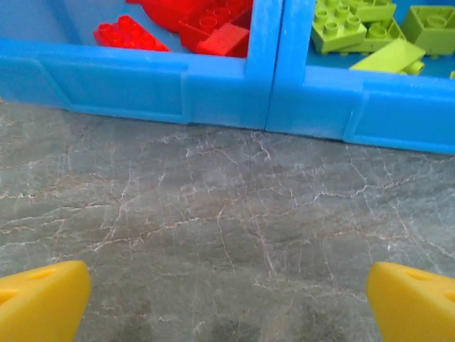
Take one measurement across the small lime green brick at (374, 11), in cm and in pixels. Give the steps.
Real size ≈ 3.1 cm
Opposite edges: (351, 11), (394, 11)
Size in pixels = 394 - 351 = 43 px
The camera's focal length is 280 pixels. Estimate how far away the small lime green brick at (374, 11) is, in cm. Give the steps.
Depth = focal length * real size / size in pixels = 280 * 3.1 / 43 = 20.2 cm
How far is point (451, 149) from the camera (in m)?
0.141
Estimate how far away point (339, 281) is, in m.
0.130
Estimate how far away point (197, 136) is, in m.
0.178
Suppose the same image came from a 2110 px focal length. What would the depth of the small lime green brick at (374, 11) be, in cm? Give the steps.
Depth = focal length * real size / size in pixels = 2110 * 3.1 / 43 = 152.1 cm
